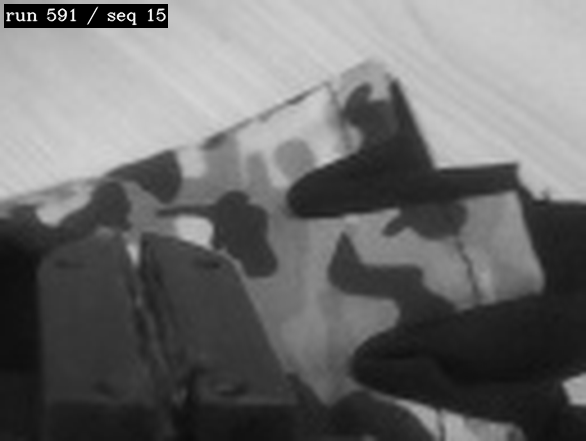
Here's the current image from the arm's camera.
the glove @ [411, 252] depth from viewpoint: 124 mm
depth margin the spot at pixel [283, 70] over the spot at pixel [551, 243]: 103 mm
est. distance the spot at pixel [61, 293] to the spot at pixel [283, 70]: 147 mm
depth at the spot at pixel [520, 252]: 122 mm
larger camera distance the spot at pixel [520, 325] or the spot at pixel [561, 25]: The spot at pixel [561, 25]
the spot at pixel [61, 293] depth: 87 mm
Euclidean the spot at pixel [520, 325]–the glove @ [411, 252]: 15 mm
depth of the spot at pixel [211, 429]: 75 mm
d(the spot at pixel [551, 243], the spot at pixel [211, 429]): 62 mm
